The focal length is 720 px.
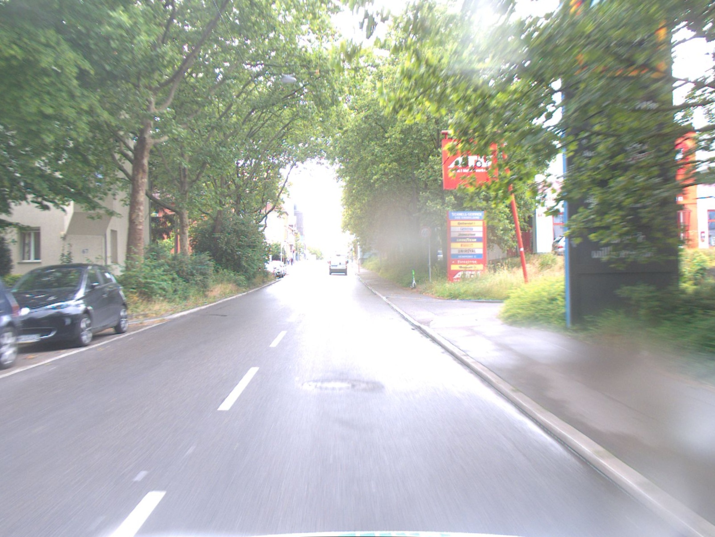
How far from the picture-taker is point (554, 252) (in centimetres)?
4179

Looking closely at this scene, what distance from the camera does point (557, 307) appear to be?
16.0 meters

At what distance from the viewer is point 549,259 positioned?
1614 inches

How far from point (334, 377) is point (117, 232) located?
30.5 m

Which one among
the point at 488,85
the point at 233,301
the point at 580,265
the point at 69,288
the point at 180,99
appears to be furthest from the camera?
the point at 233,301

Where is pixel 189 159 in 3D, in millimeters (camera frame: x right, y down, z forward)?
(-7290, -4496, 31312)

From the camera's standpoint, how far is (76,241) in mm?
34353

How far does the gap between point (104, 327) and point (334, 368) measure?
6.10 meters

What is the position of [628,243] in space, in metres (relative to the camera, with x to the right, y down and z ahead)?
(5.34, -0.47, 14.20)

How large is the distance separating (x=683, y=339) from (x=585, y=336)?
354cm

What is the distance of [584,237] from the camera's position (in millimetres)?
13811

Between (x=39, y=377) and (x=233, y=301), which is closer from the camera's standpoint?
(x=39, y=377)

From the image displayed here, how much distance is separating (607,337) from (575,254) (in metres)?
2.29

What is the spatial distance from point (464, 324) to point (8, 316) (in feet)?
33.0

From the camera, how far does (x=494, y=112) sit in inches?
459

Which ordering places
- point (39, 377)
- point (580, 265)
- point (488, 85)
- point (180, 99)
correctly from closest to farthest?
1. point (39, 377)
2. point (488, 85)
3. point (580, 265)
4. point (180, 99)

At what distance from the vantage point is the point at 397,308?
25241 millimetres

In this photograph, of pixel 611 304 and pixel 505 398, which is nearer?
pixel 505 398

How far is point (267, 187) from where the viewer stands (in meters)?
53.2

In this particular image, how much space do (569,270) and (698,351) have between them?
5554 mm

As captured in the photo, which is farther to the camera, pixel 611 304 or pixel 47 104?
pixel 47 104

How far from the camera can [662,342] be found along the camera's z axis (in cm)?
1060

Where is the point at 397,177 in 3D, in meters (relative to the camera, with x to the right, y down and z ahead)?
(2.45, -5.31, 44.33)
